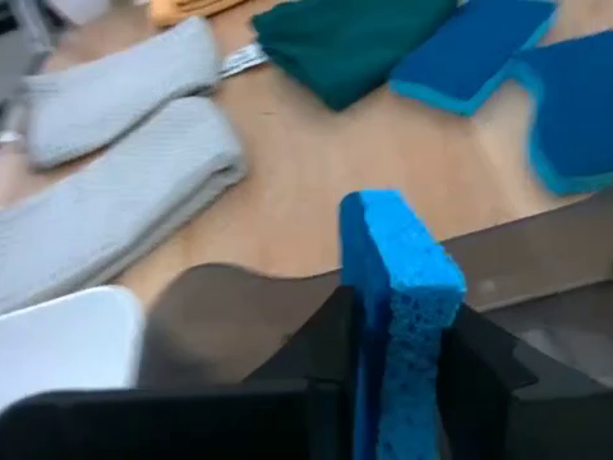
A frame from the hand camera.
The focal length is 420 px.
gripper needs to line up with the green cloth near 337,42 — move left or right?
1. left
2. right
1
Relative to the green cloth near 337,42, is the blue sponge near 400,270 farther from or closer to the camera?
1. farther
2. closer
2
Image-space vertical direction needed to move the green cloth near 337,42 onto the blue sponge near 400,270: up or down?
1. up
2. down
2
